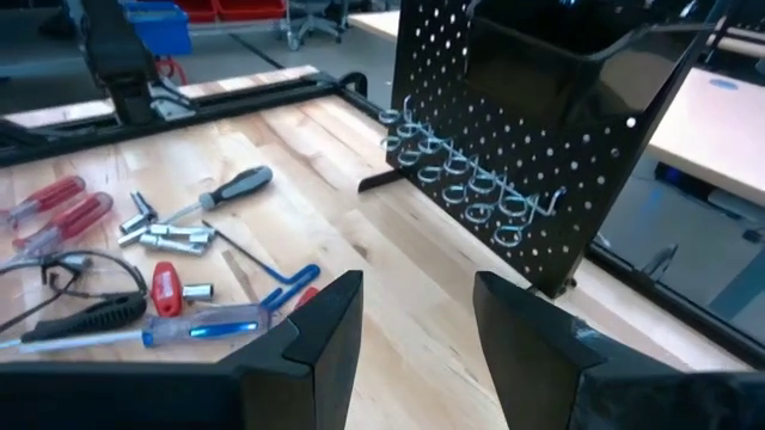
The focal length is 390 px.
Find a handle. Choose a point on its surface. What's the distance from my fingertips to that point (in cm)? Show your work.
Where the fingertips would meet: at (421, 283), depth ≈ 10.9 cm
Handle: at (254, 178), depth ≈ 52.1 cm
Forward = object depth - fingertip depth = 52.1 - 10.9 = 41.2 cm
Right of the fingertips ≈ -18.6 cm
Down from the fingertips ≈ -7.1 cm
Total distance = √(forward² + right² + down²) = √(41.2² + (-18.6)² + (-7.1)²) = 45.8 cm
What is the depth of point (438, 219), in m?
0.52
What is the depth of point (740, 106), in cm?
105.3
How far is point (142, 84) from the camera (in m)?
0.59
